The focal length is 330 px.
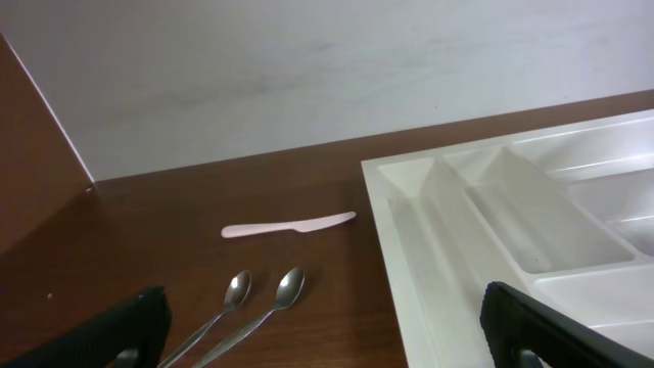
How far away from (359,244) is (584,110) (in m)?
0.46

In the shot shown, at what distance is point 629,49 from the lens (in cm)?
53.2

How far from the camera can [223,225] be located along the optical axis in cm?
45.0

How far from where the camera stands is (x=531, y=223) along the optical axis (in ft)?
1.12

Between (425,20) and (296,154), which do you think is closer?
(425,20)

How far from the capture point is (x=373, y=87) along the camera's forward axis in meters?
0.58

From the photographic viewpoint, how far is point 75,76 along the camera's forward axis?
1.936 feet

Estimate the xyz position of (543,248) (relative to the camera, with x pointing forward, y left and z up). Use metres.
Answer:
(0.312, -0.204, -0.061)

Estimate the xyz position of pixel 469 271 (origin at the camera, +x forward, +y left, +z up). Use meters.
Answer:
(0.307, -0.131, -0.080)

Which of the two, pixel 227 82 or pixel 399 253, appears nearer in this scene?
pixel 399 253

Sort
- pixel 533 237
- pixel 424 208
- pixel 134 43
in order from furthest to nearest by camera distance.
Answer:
pixel 134 43 → pixel 424 208 → pixel 533 237

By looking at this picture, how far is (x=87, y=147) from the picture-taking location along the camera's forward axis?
2.150 ft

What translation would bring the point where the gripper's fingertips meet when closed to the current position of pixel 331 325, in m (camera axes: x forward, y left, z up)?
(0.188, -0.004, -0.087)

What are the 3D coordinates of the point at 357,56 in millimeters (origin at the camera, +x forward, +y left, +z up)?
(557, -48, 215)

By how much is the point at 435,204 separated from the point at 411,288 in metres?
0.17

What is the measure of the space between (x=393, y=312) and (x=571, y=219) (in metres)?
0.18

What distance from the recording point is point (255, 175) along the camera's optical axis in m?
0.57

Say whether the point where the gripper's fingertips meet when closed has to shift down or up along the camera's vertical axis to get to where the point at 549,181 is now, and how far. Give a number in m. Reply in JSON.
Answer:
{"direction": "up", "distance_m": 0.037}

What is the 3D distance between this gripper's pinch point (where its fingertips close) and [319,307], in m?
0.22

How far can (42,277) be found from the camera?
1.400 ft

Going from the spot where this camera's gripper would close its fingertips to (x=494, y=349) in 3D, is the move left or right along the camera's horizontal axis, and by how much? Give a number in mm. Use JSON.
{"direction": "right", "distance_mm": 46}

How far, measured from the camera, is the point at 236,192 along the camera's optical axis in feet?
1.73

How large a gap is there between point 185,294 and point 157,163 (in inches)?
15.89

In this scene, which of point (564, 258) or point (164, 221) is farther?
point (164, 221)

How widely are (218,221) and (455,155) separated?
32.6cm

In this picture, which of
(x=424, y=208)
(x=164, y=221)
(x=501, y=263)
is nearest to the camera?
(x=501, y=263)

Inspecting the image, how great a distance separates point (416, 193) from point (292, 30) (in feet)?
1.10
